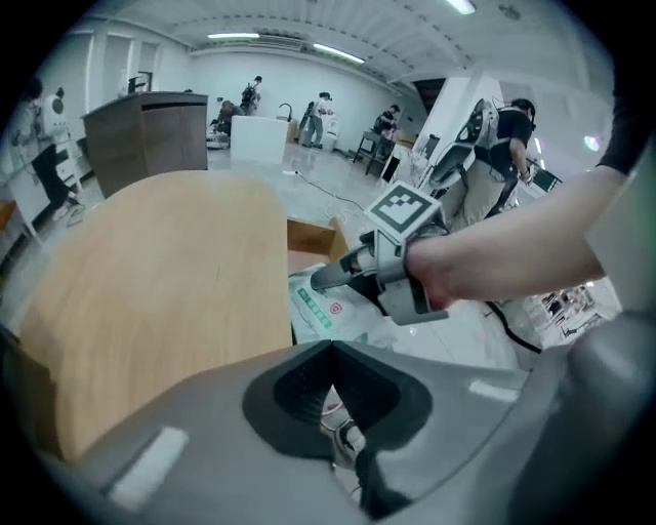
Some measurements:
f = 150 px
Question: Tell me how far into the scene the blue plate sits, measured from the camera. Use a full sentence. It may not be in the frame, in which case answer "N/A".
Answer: N/A

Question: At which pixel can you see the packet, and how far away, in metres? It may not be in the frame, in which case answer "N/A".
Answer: x=322, y=314, 0.19 m

